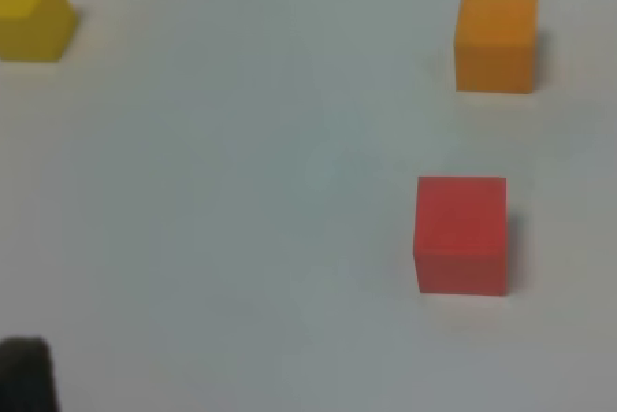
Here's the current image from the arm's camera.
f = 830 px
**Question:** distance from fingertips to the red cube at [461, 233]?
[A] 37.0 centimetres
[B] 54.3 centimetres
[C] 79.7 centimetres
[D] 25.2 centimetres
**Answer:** [D] 25.2 centimetres

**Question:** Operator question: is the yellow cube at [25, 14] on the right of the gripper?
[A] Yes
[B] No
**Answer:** [B] No

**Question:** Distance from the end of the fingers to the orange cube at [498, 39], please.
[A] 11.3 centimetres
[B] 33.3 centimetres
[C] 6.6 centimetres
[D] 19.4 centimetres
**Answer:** [B] 33.3 centimetres

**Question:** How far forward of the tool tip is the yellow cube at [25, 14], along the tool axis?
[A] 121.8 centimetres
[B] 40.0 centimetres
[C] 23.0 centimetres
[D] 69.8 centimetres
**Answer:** [B] 40.0 centimetres

